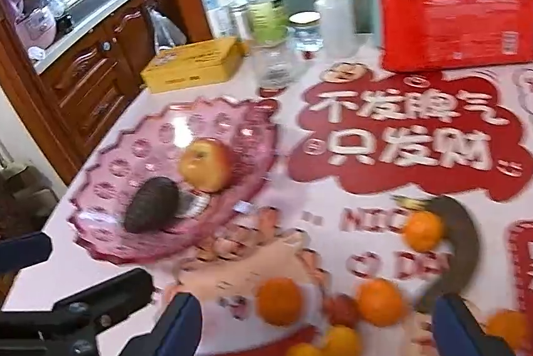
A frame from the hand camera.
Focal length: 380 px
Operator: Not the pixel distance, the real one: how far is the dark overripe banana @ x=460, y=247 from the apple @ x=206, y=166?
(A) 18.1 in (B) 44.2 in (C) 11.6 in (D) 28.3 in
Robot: (C)
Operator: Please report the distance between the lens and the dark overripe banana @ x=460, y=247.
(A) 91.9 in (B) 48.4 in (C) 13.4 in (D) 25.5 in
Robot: (C)
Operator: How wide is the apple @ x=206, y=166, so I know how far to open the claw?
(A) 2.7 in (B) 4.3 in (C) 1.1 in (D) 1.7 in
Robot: (A)
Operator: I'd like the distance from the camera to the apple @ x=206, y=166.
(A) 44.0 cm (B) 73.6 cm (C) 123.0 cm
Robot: (A)
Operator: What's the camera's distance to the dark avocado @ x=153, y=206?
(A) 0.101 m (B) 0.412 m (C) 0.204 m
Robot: (B)
